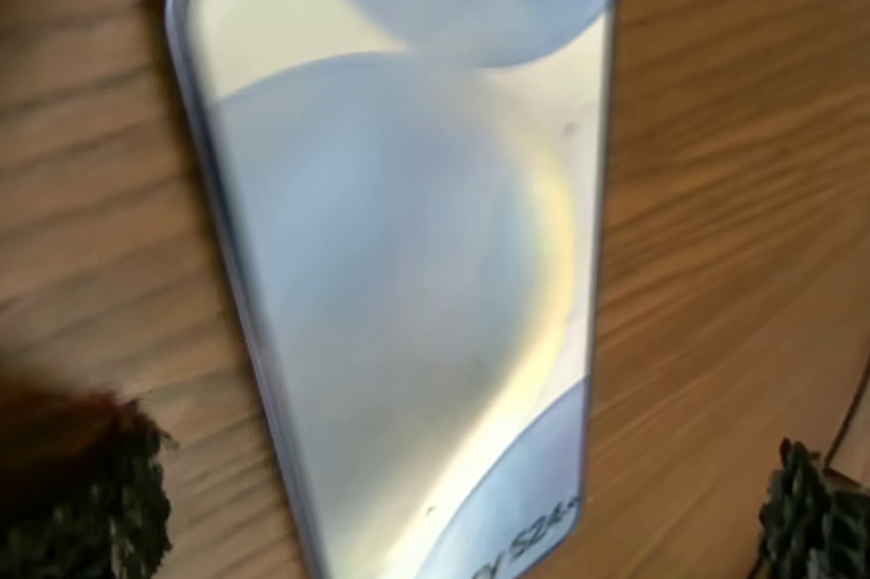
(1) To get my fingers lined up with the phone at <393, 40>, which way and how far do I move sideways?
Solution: 0.010 metres left
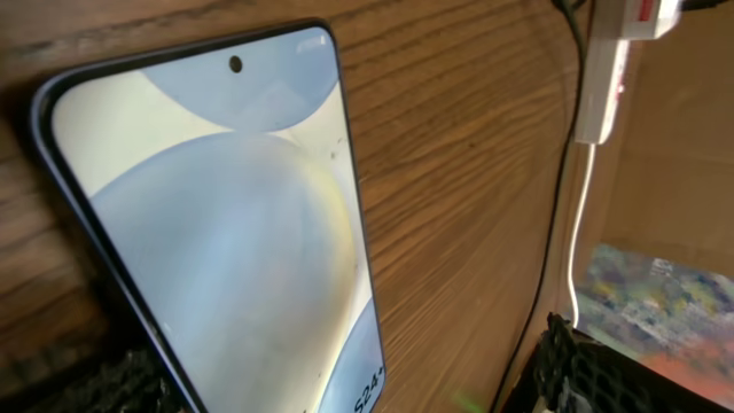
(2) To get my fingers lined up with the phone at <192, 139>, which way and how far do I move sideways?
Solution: 0.038 metres left
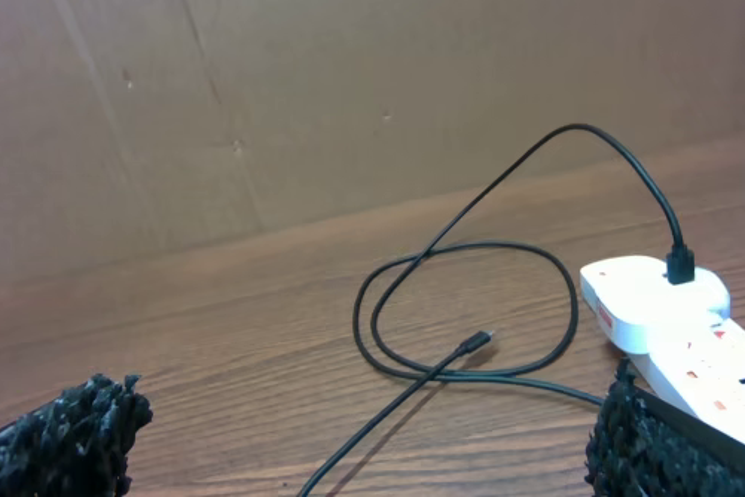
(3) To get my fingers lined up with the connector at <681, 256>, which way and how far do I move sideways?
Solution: 0.183 metres right
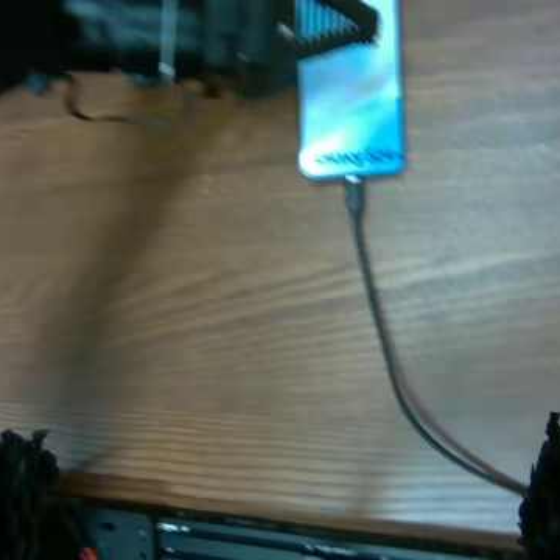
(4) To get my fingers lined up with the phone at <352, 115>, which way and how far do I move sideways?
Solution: 0.044 metres right
